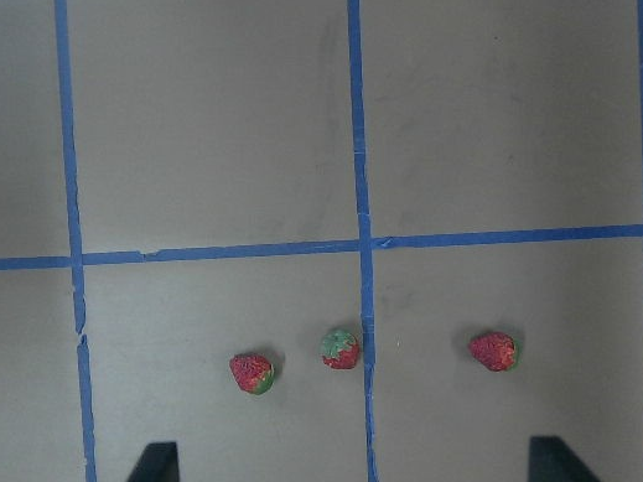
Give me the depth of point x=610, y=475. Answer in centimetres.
49.5 cm
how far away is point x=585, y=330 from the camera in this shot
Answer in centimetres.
48.9 cm
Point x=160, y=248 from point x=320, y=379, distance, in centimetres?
17.6 cm
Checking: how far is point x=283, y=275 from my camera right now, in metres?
0.485 m
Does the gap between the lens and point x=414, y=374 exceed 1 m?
no
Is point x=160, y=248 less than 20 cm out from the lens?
no
